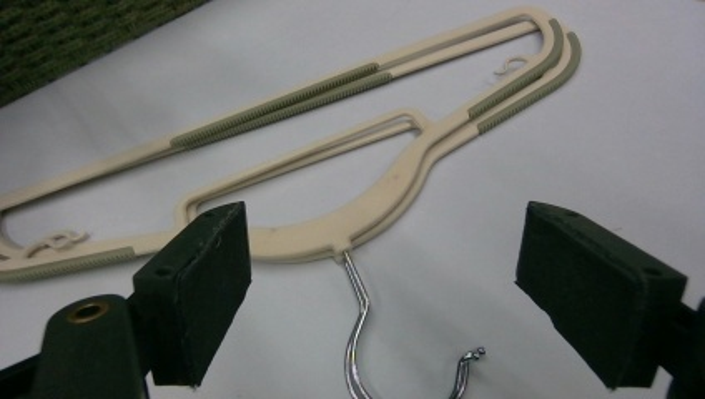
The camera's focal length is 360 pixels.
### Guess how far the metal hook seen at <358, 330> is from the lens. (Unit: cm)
15.4 centimetres

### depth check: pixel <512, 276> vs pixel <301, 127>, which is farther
Pixel <301, 127>

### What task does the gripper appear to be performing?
Picking up clothes hangers

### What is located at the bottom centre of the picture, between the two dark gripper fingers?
Metal hanger hook

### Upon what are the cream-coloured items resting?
On a white surface

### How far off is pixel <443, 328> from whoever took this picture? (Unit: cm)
15.1 centimetres

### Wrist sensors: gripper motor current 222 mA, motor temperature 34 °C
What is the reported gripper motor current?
The reported gripper motor current is 222 mA.

